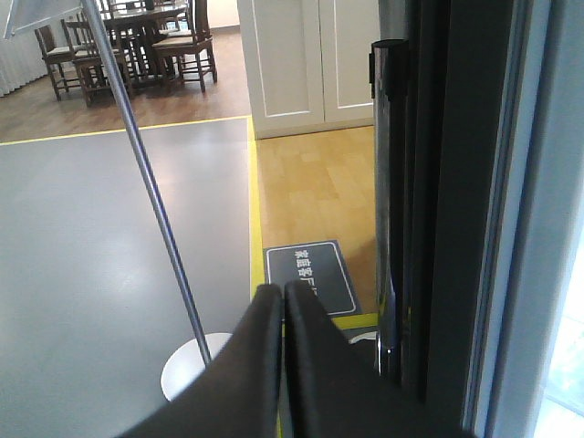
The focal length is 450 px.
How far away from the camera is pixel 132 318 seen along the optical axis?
60.67 inches

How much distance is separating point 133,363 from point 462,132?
1326mm

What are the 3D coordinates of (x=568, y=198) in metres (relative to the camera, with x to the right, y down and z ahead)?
(0.170, 0.000, 0.270)

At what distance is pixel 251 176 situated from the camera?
2.483 m

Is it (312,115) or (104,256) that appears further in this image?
(312,115)

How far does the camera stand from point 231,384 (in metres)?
0.072

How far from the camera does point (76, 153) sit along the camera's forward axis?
10.318 ft

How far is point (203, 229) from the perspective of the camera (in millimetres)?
2028

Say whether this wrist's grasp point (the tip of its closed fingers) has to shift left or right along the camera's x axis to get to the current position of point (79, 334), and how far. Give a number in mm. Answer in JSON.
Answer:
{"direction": "left", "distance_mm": 667}

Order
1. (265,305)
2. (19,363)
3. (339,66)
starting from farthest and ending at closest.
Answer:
(339,66) → (19,363) → (265,305)

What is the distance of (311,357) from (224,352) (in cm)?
1.6

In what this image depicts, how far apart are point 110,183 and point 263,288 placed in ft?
8.789

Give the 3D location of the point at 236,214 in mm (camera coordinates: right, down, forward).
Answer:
(-212, 78, 2115)

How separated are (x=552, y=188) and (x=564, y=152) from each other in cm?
2.3

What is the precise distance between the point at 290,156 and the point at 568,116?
2.466 m

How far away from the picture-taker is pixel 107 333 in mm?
1490

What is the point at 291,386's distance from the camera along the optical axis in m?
0.104

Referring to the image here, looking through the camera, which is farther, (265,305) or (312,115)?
(312,115)

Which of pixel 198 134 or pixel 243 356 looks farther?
pixel 198 134

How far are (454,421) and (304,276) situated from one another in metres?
1.278

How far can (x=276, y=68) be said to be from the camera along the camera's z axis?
287.3cm

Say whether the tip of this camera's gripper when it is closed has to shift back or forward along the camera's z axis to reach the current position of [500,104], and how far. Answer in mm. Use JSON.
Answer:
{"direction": "forward", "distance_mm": 138}

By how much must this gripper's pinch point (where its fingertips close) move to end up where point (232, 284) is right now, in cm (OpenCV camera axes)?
(-18.2, 28.4, 152.9)

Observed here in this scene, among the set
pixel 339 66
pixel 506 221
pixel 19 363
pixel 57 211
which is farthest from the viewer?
pixel 339 66

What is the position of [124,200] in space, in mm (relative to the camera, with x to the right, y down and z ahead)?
(-830, 10, 2391)

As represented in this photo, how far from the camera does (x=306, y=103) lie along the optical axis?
9.805 ft

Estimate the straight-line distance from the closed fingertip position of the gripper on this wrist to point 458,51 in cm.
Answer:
20.5
